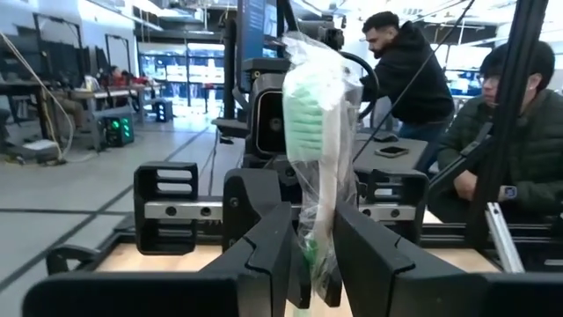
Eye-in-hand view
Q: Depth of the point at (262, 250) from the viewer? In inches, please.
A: 2.7 inches.
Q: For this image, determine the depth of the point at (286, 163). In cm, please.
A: 19.0 centimeters.
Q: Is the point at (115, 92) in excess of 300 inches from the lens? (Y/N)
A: N.
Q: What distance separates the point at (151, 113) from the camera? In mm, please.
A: 5216 millimeters.
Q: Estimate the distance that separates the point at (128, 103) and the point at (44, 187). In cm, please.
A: 223.6 centimeters.
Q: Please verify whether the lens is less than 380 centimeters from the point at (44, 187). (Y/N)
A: Y.
